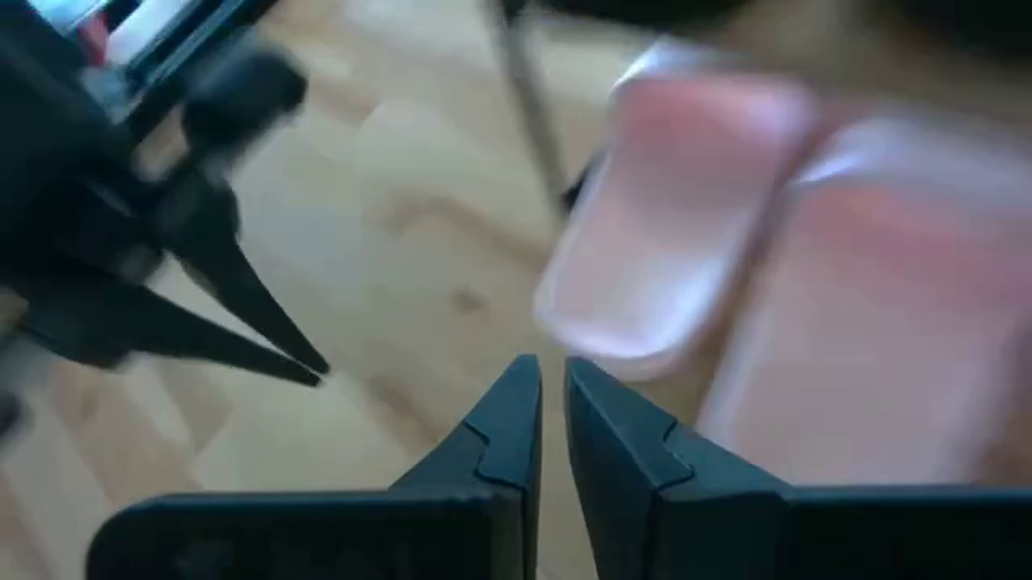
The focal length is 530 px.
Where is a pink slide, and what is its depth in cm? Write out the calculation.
Position in the image: (711, 129)
Edge pixels: (594, 172), (744, 250)
Size in the image = √((744 − 594)² + (250 − 172)²) = 169 px
Real size ≈ 8.6 cm
Distance = focal length × real size / size in the image = 530 × 8.6 / 169 = 27.0 cm
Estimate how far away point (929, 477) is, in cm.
18.1
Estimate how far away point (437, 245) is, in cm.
32.0
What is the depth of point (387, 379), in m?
0.290
